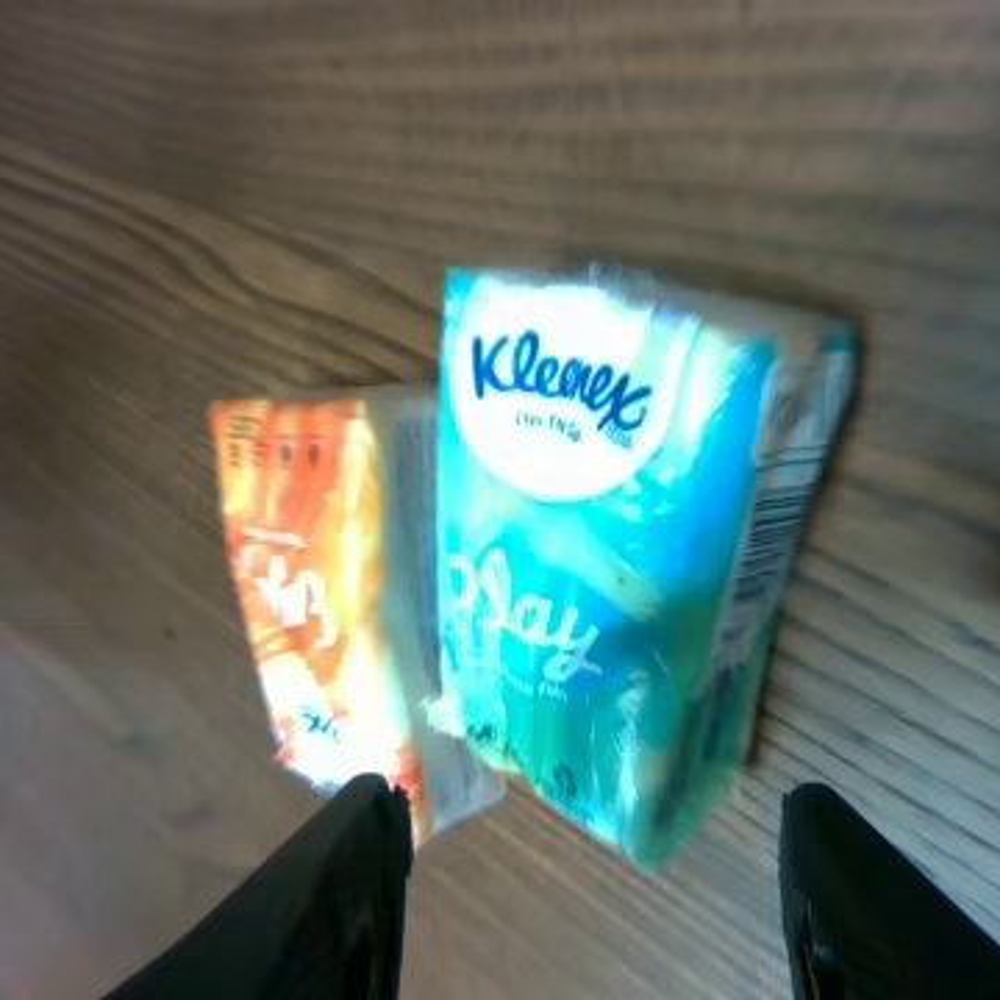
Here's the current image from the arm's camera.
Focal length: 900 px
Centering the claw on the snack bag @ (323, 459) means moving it 0.046 m to the left and 0.017 m up.
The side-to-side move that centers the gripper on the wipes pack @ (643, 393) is 0.003 m to the right.
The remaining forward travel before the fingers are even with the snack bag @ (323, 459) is 0.060 m.
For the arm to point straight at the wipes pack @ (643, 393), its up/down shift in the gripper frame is 0.038 m up.
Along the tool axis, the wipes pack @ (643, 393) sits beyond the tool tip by 0.030 m.
